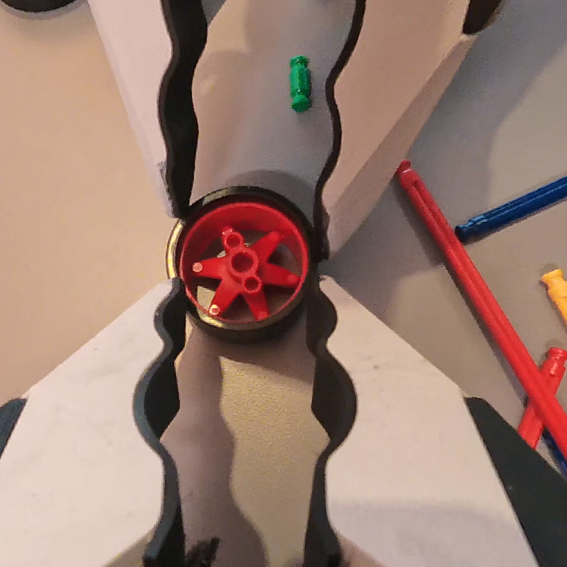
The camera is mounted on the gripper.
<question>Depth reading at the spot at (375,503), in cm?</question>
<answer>7.3</answer>
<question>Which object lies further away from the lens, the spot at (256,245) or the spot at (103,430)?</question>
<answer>spot at (256,245)</answer>
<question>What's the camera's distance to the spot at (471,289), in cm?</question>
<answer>17.2</answer>
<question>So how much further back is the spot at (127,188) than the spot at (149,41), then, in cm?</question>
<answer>6.6</answer>
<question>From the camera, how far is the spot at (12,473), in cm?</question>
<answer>7.5</answer>
